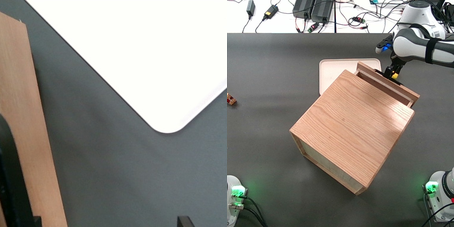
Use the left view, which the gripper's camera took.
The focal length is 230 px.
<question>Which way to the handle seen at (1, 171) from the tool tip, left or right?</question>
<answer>It's left for the handle seen at (1, 171).</answer>
